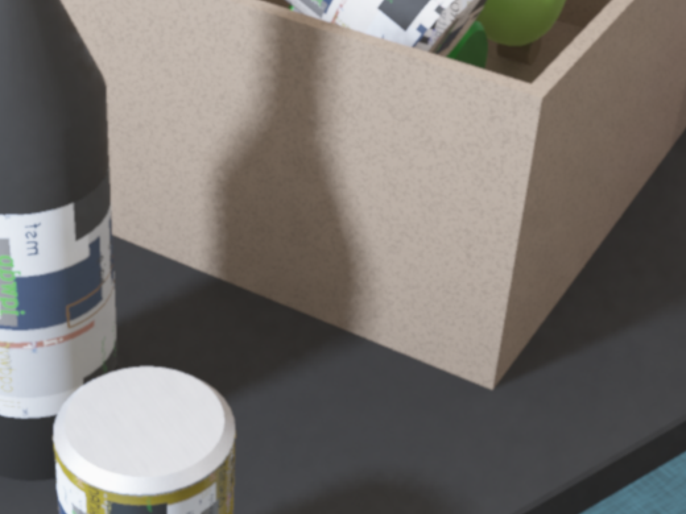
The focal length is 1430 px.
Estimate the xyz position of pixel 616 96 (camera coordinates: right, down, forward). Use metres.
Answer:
(0.141, -0.083, 0.748)

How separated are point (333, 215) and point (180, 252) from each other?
0.112m

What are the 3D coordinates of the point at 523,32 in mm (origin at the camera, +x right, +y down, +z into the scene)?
(117, -147, 943)

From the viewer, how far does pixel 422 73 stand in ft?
2.135

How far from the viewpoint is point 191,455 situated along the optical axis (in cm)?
50.6

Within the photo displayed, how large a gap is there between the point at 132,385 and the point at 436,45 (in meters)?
0.300

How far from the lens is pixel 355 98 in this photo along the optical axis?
0.677 meters

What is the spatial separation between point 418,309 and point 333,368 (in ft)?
0.176

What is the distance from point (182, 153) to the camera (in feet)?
2.468

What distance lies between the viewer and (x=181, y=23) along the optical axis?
70.7cm

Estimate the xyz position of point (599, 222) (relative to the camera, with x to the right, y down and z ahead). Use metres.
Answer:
(0.144, -0.020, 0.815)

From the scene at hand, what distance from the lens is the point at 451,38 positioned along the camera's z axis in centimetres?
78.0

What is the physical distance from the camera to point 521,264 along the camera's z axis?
0.694 m

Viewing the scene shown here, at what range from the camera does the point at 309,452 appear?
2.242 feet

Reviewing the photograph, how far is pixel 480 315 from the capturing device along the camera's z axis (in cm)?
70.7
